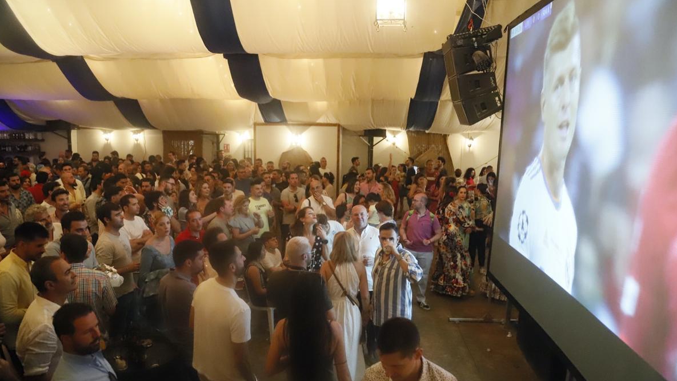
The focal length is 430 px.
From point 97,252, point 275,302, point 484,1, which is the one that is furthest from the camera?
point 484,1

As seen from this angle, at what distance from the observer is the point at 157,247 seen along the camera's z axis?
3.36 metres

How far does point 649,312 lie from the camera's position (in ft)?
4.64

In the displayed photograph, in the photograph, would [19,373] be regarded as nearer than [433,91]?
Yes

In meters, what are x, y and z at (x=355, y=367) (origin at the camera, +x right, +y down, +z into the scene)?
(0.11, 1.22, 2.98)

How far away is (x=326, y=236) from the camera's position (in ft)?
13.2

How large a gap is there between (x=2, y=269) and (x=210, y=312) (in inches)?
53.4

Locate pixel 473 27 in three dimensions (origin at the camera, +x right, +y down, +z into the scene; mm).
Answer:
(1276, -1535, 4058)

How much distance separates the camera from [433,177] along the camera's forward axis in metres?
9.56

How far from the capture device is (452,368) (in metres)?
3.72

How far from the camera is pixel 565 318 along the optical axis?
6.63 ft

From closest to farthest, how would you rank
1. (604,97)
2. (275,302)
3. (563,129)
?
(604,97) < (563,129) < (275,302)

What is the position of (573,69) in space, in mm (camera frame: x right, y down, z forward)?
(1074, -550, 1964)

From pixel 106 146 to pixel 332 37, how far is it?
39.2 feet

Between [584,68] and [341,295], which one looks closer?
[584,68]

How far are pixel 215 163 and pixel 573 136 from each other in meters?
8.47

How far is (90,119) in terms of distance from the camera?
10.9m

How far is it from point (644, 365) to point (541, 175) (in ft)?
3.63

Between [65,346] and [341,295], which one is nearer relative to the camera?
[65,346]

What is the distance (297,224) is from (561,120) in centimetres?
290

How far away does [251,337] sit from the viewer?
4.09m

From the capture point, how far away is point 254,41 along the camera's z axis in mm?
4834

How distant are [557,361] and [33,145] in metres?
15.7
